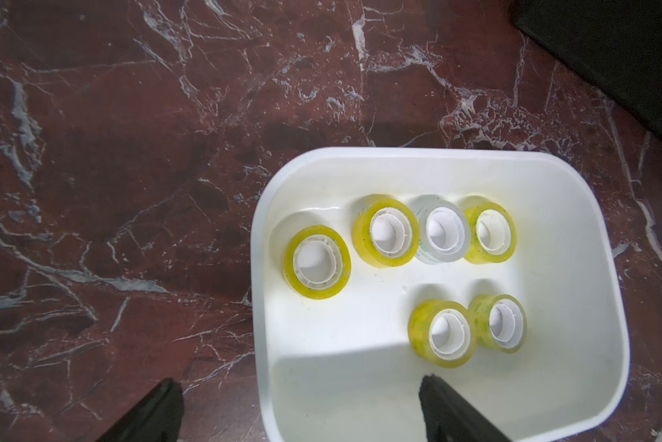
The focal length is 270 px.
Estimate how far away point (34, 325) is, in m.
0.161
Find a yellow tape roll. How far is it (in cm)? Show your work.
Location: (440, 328)
Opposite edges: (408, 332), (476, 335)
Apparent size = sqrt((476 - 408)^2 + (335 - 332)^2) = 68 px
Physical size ≈ 5.1 cm
Depth = focal length * physical size / apparent size = 270 * 5.1 / 68 = 20.2 cm
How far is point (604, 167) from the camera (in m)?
0.293
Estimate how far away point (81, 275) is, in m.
0.170
